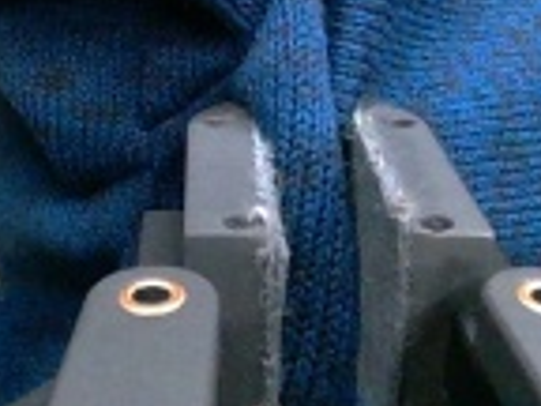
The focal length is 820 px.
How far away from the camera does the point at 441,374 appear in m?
0.088

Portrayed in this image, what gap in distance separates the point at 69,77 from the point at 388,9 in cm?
4.9

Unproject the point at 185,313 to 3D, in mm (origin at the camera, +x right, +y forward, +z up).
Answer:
(-7, 70, -9)

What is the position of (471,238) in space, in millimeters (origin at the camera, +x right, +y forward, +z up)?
(19, 82, -3)

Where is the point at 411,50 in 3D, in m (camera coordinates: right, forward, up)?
(0.022, 0.130, 0.025)

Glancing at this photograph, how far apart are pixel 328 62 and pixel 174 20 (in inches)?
0.90

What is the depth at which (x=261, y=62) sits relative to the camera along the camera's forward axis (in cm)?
10.7

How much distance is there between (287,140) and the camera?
4.11 inches

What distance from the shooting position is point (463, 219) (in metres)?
0.084

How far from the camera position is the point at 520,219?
131 millimetres

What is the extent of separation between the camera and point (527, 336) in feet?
0.229

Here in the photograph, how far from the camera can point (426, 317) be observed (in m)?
0.085

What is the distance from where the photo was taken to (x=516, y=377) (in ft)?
0.225

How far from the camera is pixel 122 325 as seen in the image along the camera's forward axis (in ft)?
0.224
